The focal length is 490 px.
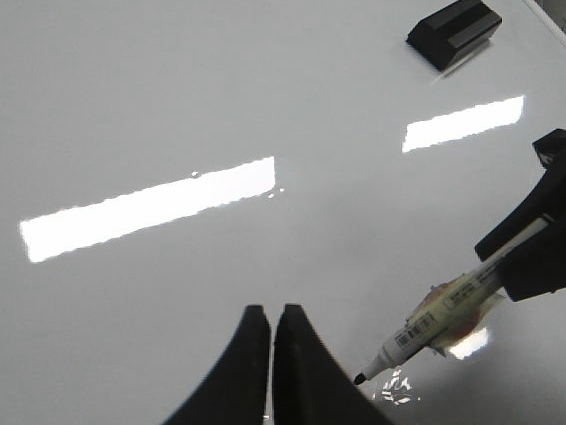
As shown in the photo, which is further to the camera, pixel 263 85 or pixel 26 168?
pixel 263 85

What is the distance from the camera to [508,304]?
0.372m

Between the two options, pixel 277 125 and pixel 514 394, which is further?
pixel 277 125

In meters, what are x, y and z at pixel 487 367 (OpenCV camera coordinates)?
(0.136, 0.103, 0.337)

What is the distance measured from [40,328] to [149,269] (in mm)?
62

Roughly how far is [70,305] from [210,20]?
266mm

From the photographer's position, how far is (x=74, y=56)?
1.119 ft

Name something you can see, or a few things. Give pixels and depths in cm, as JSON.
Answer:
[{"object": "black block", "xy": [454, 31], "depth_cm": 49.8}]

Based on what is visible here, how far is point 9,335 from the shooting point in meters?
0.242

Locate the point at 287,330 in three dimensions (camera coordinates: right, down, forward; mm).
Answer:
(1, 23, 98)

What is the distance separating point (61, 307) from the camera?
257 millimetres

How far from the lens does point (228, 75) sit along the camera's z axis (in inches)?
15.25

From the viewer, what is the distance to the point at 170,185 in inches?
12.46

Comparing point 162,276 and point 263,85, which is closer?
point 162,276

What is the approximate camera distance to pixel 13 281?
25.5 cm

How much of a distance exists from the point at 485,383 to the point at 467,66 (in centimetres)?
33.2

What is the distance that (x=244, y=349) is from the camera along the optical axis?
9.0 cm

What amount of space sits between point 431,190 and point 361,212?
7.6cm
